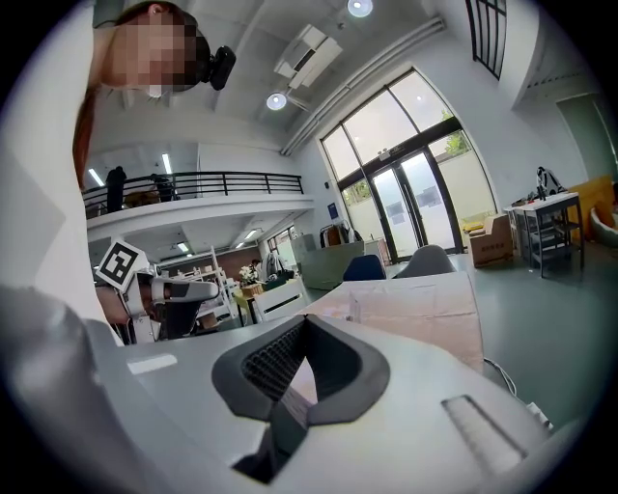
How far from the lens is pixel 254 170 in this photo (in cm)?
419.6

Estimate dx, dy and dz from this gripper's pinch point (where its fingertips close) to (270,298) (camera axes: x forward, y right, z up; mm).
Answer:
(804, -235, -306)

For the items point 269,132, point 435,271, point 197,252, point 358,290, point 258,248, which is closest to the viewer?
point 358,290

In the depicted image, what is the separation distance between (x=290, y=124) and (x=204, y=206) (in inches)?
177.64

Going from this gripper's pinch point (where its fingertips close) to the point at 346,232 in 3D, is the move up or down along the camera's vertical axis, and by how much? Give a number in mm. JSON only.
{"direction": "up", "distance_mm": 370}

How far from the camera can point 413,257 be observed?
1086mm

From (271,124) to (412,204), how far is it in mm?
5400

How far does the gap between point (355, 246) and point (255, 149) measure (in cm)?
463.5

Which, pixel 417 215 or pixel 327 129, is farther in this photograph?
pixel 327 129

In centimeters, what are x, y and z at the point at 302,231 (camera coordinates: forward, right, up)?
(561.4, -19.1, 50.2)

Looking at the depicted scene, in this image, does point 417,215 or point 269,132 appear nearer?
point 417,215

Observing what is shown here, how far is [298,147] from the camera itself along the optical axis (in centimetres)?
488.1

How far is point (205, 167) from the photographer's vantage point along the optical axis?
3.372m

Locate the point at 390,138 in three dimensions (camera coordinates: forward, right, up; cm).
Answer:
(289.0, 207.4, 264.6)

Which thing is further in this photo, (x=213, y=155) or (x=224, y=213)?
(x=213, y=155)

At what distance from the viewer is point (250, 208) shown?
3567 mm

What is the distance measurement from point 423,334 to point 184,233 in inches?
192.59

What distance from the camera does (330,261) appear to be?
3444mm

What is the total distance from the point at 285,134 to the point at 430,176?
5264mm

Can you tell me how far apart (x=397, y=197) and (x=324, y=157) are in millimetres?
2591

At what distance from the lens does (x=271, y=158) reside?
4692 millimetres

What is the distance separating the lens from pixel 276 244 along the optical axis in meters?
7.233

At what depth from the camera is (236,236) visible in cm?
592.1

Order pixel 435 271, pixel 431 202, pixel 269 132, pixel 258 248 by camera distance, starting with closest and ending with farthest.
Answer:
pixel 435 271, pixel 431 202, pixel 269 132, pixel 258 248

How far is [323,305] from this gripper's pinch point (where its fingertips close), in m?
0.657

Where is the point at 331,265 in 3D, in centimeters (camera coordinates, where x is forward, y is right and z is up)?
(341.3, 57.1, -51.9)

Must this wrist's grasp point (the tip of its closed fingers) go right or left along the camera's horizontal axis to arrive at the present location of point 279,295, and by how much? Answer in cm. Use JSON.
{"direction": "left", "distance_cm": 18.3}
